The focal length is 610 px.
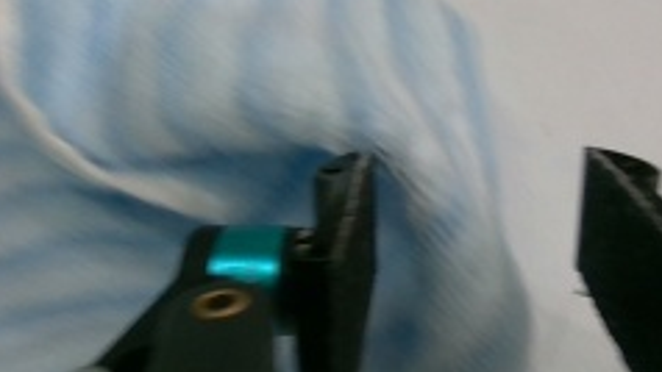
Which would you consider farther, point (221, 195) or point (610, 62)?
point (610, 62)

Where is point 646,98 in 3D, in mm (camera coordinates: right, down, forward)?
(124, -35, 223)

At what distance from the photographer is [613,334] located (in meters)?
0.09

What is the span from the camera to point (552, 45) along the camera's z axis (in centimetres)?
24.8

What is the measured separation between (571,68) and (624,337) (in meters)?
0.18

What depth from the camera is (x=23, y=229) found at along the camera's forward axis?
199mm

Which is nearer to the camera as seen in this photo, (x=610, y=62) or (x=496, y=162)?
(x=496, y=162)

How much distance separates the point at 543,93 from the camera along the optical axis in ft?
0.75

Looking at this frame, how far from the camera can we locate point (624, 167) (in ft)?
0.29

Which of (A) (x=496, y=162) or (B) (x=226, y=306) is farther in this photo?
(A) (x=496, y=162)

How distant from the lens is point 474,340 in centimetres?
15.6

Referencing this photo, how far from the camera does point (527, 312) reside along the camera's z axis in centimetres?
16.8

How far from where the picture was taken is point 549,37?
25.1 cm

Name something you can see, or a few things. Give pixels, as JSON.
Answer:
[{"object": "cloth", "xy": [176, 106]}]

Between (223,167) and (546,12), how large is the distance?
16.6 centimetres

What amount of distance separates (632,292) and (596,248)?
1.6cm

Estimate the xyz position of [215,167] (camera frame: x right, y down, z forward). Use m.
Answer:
(-0.034, -0.006, 0.190)

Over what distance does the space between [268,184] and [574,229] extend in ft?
0.32
